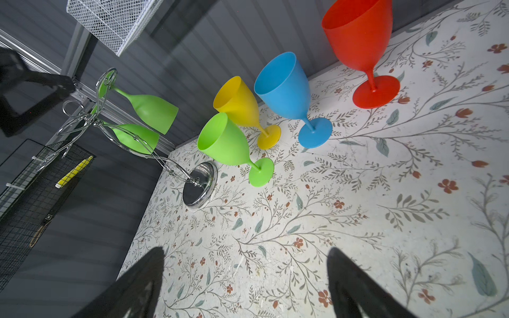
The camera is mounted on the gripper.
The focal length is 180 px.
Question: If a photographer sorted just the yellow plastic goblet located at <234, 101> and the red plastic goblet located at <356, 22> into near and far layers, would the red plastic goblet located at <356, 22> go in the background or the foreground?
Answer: the foreground

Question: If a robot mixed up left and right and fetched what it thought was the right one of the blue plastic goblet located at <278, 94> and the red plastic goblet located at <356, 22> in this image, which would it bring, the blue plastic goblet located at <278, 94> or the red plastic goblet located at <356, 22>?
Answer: the blue plastic goblet

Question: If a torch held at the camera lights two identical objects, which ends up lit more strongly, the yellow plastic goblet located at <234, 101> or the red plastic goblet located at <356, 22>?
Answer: the red plastic goblet

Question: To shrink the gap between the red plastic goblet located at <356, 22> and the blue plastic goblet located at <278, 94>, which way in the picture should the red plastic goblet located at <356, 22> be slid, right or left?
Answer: left

